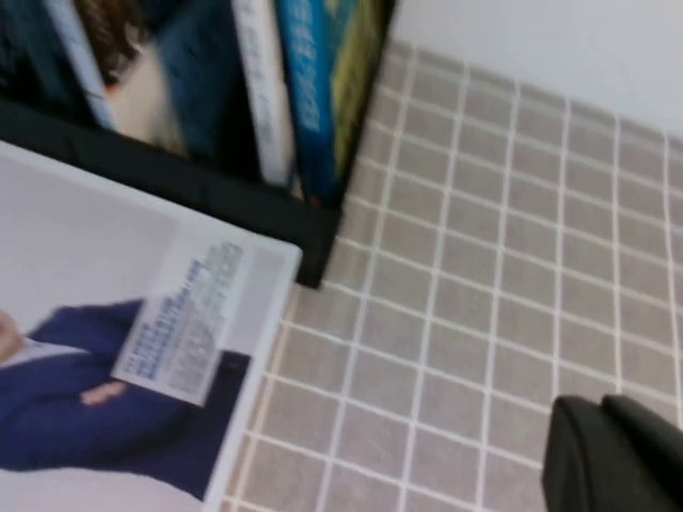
[request] is the camera less than 0.3 meters away from the spot at pixel 628,353
True or false?
[reply] False
[request] Please report the distance between the lens and the spot at pixel 531,310.
[reply] 0.494 meters
[request] Is the spot at pixel 583,404 at a shallower depth than the spot at pixel 374,396? True or false?
[reply] True
[request] Of the spot at pixel 32,383 and the spot at pixel 296,408, which has the smaller depth?
[reply] The spot at pixel 32,383
[request] Is the gap between the camera and the spot at pixel 247,57 smaller than 0.27 meters? True or false?
[reply] False
[request] Any idea how far the spot at pixel 583,404 is from the spot at pixel 32,383?
[reply] 0.322 meters
